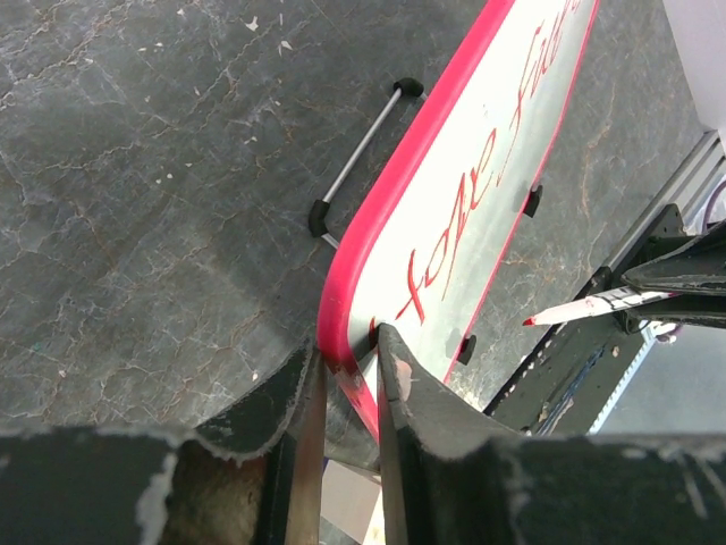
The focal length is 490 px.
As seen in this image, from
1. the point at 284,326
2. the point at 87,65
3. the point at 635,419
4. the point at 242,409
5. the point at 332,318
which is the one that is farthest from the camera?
the point at 635,419

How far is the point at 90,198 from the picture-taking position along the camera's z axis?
261mm

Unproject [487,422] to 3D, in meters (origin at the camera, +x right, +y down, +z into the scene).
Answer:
(0.020, 0.024, 0.078)

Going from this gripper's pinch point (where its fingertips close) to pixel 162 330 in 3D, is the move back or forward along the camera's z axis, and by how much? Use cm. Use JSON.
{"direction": "forward", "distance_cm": 13.0}

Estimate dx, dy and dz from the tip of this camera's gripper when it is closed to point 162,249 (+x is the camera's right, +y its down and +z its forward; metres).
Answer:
(-0.112, -0.033, 0.132)

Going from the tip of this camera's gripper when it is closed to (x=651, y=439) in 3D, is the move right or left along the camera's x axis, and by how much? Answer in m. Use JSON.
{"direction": "right", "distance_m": 0.024}

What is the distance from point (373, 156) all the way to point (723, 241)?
0.738 feet

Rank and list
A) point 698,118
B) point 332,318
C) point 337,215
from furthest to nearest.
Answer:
point 698,118 > point 337,215 > point 332,318

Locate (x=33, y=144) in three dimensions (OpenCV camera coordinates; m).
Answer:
(-0.169, -0.065, 0.247)

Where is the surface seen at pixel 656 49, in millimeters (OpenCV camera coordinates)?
(386, -294, 645)

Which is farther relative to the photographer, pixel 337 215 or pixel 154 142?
pixel 337 215

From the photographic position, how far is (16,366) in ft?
0.785

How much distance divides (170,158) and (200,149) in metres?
0.019

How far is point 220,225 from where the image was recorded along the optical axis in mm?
301

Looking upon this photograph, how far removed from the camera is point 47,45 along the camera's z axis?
0.827 feet

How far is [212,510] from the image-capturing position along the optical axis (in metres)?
0.039

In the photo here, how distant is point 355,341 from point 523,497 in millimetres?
98

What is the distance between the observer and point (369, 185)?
36.8cm

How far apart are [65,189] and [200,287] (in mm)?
88

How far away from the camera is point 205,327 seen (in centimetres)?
29.4

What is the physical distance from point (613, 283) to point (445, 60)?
31.6 cm

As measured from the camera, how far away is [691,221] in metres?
0.680

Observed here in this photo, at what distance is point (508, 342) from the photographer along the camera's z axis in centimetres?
45.0

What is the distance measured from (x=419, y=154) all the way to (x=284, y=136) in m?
0.225

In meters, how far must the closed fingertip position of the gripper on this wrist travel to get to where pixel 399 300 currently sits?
0.020

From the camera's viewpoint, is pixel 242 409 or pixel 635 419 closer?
pixel 242 409
